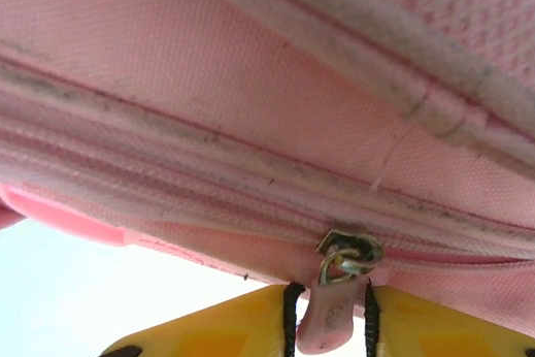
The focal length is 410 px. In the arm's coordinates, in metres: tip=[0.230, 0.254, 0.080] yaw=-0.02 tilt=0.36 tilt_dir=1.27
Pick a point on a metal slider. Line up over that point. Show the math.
Metal slider: pixel (346, 252)
Spot straight below the gripper: (331, 305)
Gap right in the image ≈ 0.001 m
Gap up in the image ≈ 0.019 m
Image right, in the arm's axes = (cos(yaw), sin(yaw)) = (cos(-0.02), sin(-0.02)) = (1.000, -0.020)
Image up, in the arm's axes = (-sin(yaw), cos(yaw)) = (0.020, 1.000)
Move = gap right × image right + gap up × image up = 0.001 × (1.000, -0.020) + 0.019 × (0.020, 1.000) = (0.001, 0.019) m
New position = tip + move = (0.230, 0.254) + (0.001, 0.019) = (0.231, 0.273) m
Distance to move = √(0.001² + 0.019²) = 0.019 m
Lined up already (within 0.02 m)? 0.019 < 0.02, so yes
